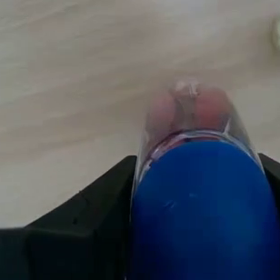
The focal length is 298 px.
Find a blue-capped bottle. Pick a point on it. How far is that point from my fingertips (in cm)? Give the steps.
Where the fingertips would meet: pixel (192, 167), depth ≈ 10.9 cm
Blue-capped bottle: pixel (200, 179), depth ≈ 7.1 cm
Ahead = object depth - fingertip depth = 7.1 - 10.9 = -3.8 cm
Right of the fingertips ≈ -0.2 cm
Down from the fingertips ≈ -0.4 cm
Straight-line distance = sqrt(ahead^2 + right^2 + down^2) = sqrt((-3.8)^2 + (-0.2)^2 + (-0.4)^2) = 3.8 cm
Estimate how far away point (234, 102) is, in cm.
15.0
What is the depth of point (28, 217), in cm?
16.3
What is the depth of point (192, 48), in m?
0.138
